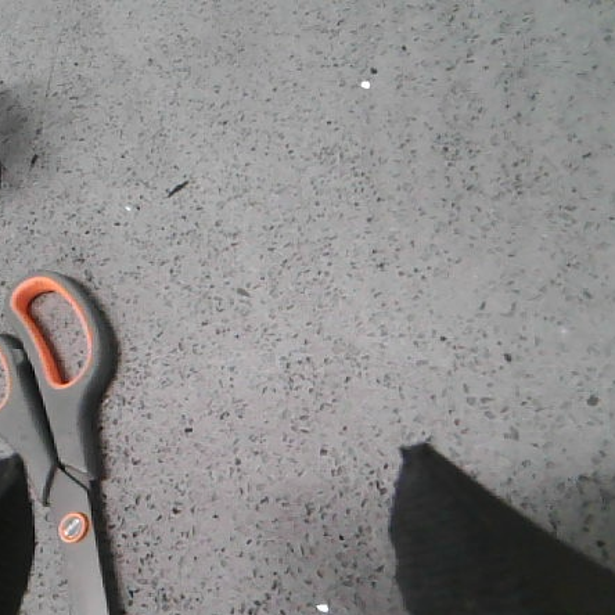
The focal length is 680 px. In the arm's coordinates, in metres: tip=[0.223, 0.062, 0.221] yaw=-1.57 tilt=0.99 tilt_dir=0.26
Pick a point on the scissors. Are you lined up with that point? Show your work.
Scissors: at (43, 416)
Going straight down, the gripper lands at: (364, 610)
Offset right in the picture ≈ -0.116 m
Offset up in the picture ≈ 0.083 m
Picture right, in the arm's axes = (cos(yaw), sin(yaw)) = (cos(-1.57), sin(-1.57)) = (0.001, -1.000)
Picture up, in the arm's axes = (-sin(yaw), cos(yaw)) = (1.000, 0.001)
Move = offset right × picture right + offset up × picture up = -0.116 × (0.001, -1.000) + 0.083 × (1.000, 0.001) = (0.083, 0.116) m
New position = tip + move = (0.223, 0.062) + (0.083, 0.116) = (0.306, 0.178) m
Distance to move = √(0.083² + 0.116²) = 0.143 m
Lined up (within 0.02 m)? 0.143 ≥ 0.02, so no
